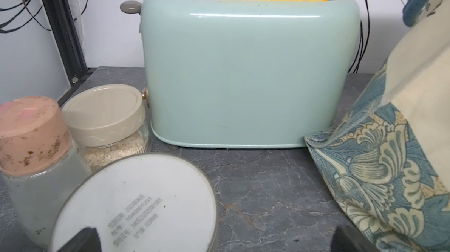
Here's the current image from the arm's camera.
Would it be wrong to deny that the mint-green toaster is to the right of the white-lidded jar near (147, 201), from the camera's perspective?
yes
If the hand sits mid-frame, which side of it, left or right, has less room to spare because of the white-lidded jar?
left
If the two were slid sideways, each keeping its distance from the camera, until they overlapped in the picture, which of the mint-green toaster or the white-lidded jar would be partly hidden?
the mint-green toaster
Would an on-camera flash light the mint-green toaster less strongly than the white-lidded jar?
yes
